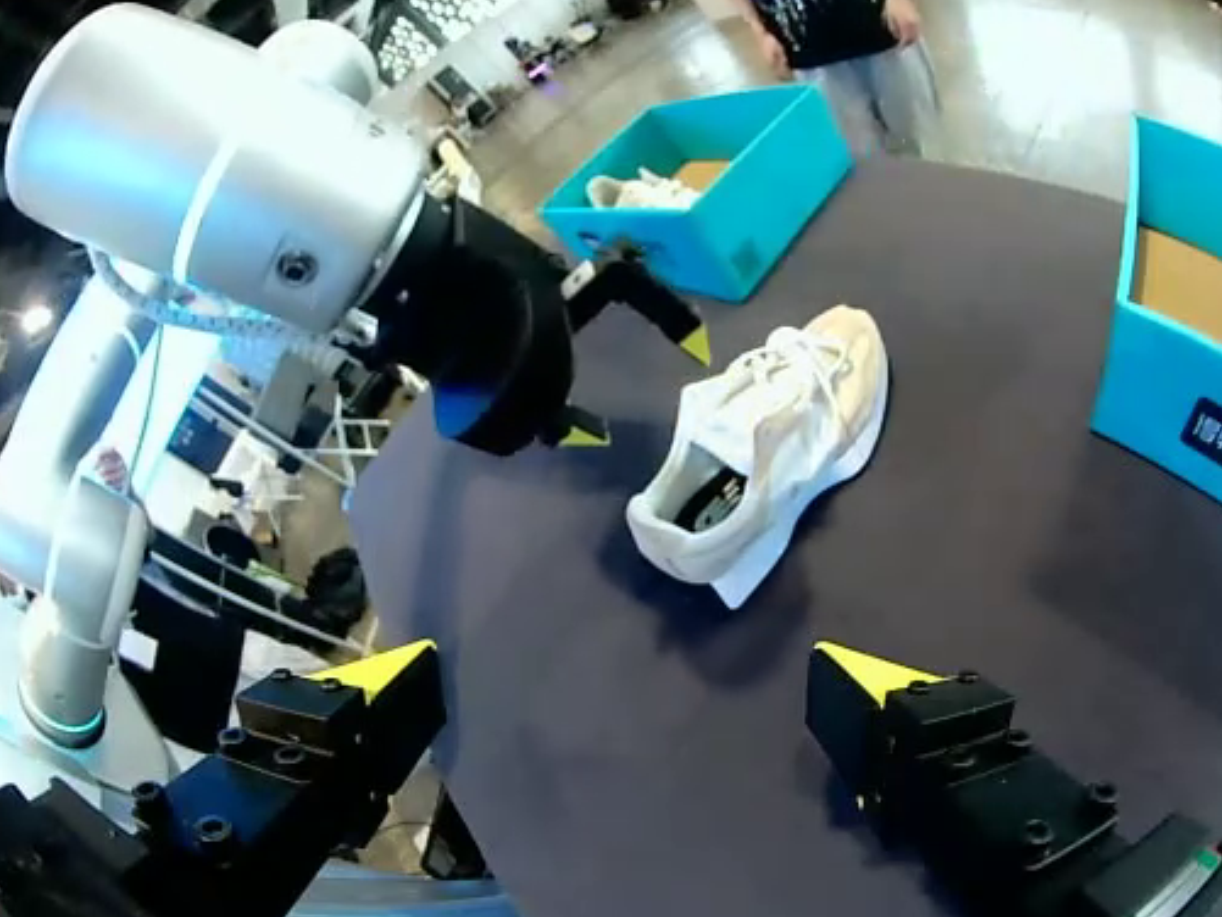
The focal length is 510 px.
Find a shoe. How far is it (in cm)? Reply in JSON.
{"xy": [784, 425], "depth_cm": 34.7}
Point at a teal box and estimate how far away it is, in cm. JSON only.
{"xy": [784, 152], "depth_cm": 51.1}
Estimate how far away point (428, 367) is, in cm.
22.1
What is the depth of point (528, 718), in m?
0.460
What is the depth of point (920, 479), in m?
0.363
